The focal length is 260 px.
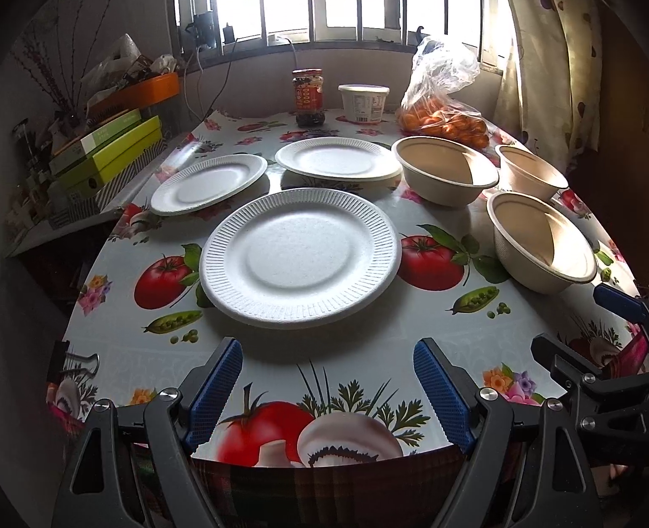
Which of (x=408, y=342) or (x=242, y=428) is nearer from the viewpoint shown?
(x=242, y=428)

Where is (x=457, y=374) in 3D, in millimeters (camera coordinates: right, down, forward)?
(48, 40, 79)

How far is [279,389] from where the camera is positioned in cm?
14.4

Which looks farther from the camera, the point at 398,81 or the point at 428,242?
the point at 398,81

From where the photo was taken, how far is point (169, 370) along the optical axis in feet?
0.496

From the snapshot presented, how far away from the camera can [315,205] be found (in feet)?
0.885

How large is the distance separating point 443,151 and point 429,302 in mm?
231

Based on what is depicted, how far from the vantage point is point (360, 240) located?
9.19 inches

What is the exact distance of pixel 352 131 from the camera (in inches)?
18.97

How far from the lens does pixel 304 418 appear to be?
0.130 meters

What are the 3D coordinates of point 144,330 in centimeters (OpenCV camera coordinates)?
(-15.2, 5.5, 17.5)

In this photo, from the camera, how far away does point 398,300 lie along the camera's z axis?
18.7 cm

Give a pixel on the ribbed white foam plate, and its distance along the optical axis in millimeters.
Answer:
(300,257), 222 millimeters

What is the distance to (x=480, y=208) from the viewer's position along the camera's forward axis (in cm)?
27.4

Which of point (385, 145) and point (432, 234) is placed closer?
point (432, 234)

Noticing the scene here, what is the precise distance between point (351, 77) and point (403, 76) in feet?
0.531

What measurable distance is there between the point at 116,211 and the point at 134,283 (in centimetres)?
25.5

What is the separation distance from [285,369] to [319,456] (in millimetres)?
60
